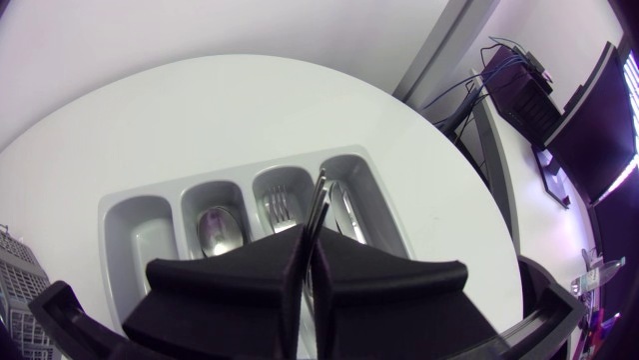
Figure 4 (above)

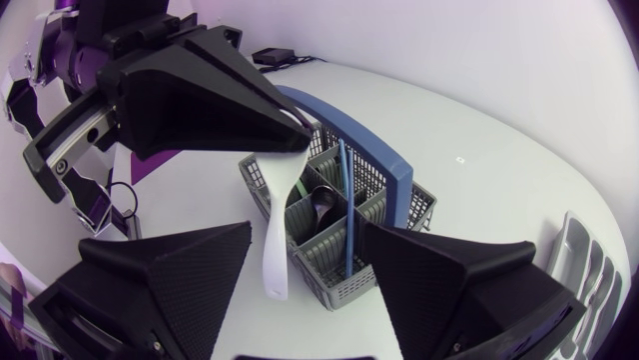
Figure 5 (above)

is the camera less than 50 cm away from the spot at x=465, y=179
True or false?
True.
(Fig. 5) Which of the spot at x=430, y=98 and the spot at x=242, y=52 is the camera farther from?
The spot at x=242, y=52.
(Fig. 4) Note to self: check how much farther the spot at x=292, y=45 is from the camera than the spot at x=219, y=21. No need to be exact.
13 cm.
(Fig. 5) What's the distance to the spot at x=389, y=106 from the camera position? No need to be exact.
58 cm.
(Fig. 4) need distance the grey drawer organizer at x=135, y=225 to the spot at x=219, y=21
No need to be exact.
36 cm.
